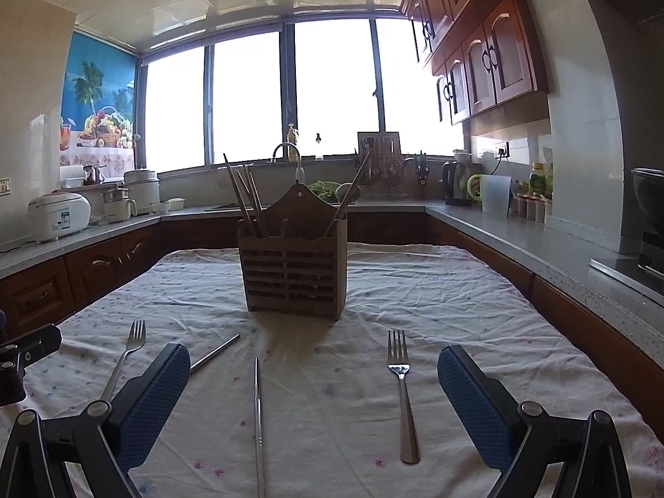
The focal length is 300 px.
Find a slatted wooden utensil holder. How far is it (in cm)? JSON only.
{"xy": [293, 270], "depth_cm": 40.7}
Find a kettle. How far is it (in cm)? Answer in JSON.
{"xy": [457, 172], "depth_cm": 132.3}
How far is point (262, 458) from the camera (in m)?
0.184
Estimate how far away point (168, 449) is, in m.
0.183
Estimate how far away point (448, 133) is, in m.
1.870
